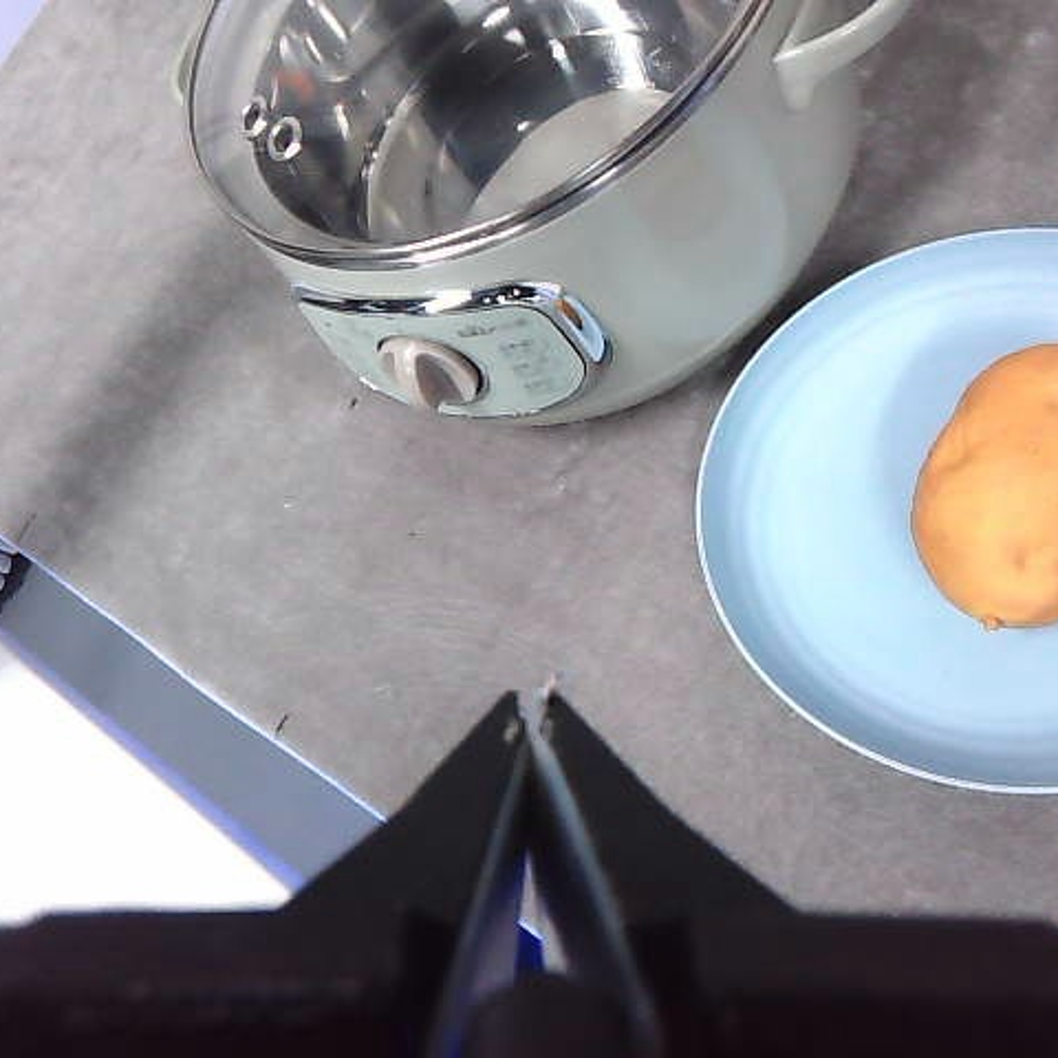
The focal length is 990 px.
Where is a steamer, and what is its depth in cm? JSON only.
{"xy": [558, 245], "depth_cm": 31.8}
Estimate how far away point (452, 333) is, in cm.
34.7
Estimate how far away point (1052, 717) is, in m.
0.319
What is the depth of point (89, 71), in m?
0.700
